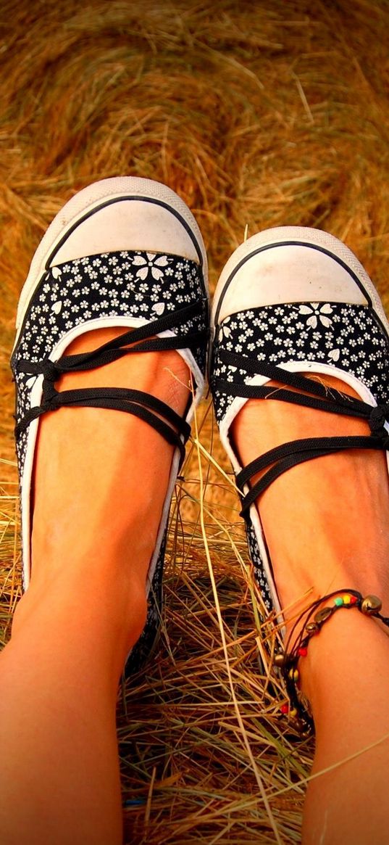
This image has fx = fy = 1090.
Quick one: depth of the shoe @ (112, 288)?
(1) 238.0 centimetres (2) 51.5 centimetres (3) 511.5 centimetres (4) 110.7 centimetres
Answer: (2)
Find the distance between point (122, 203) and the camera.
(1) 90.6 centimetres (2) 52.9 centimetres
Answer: (2)
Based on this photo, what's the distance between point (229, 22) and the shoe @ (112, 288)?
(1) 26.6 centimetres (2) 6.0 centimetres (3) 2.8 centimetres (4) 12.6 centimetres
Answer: (1)
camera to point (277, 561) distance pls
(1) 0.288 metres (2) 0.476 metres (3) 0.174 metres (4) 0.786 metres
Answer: (2)
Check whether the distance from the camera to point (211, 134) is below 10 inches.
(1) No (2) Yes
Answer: (1)
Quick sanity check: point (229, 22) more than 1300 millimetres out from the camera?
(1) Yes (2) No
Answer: (2)
